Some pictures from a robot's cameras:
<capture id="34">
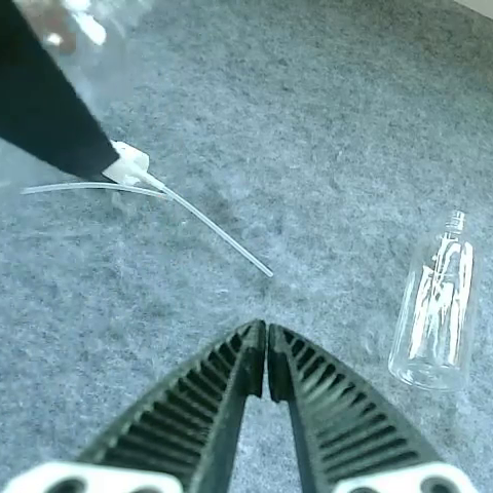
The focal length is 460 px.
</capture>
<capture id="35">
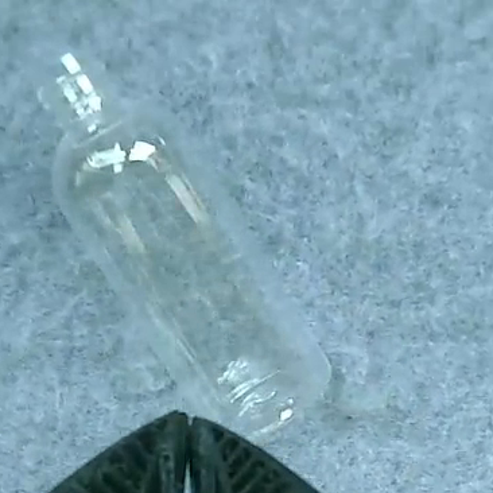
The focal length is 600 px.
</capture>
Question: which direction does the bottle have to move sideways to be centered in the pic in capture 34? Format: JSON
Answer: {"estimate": "left"}

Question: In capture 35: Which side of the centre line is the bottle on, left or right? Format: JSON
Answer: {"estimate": "left"}

